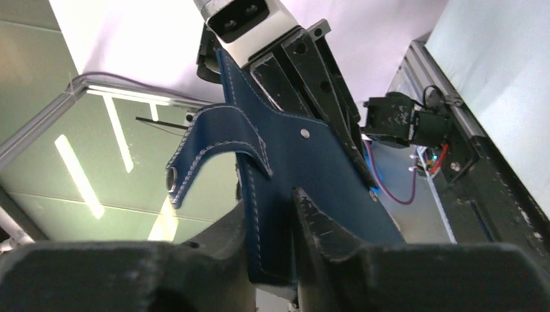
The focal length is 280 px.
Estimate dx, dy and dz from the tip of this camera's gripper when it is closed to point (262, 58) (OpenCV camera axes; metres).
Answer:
(-0.010, -0.090, 0.056)

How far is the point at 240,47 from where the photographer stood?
21.5 centimetres

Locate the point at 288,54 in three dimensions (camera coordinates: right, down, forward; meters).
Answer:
(0.008, -0.074, 0.201)

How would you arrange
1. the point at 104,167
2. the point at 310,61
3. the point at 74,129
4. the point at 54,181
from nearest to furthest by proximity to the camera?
the point at 310,61 < the point at 74,129 < the point at 104,167 < the point at 54,181

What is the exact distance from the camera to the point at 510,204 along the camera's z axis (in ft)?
1.161

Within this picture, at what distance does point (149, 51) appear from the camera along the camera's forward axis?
788mm

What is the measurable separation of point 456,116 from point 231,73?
477mm

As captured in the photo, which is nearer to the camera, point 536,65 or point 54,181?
point 536,65

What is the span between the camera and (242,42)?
0.214 metres

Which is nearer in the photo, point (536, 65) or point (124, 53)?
point (536, 65)

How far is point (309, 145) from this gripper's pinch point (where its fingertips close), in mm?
33

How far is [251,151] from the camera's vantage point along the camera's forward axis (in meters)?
0.112

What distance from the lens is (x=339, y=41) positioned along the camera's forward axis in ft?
2.377

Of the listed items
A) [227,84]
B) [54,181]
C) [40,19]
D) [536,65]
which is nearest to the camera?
[227,84]

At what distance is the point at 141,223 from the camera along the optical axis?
161.1 cm

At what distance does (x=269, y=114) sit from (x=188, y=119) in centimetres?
79.0

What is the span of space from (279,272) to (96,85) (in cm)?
97.7

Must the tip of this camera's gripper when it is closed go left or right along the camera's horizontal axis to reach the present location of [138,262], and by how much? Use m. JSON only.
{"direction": "left", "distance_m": 0.016}

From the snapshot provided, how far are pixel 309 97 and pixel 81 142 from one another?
4.134ft

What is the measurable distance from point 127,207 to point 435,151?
1496mm

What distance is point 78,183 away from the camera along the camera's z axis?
4.514 feet

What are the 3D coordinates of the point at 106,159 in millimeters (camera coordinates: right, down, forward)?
(-742, 10, 1205)

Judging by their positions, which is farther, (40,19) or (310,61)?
(40,19)

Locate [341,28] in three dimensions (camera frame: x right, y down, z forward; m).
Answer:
(0.162, -0.323, 0.700)

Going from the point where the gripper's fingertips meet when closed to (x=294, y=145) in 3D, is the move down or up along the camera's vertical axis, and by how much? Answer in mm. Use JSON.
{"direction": "up", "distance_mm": 23}

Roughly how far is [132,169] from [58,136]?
0.314m

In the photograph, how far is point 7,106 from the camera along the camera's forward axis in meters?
1.126
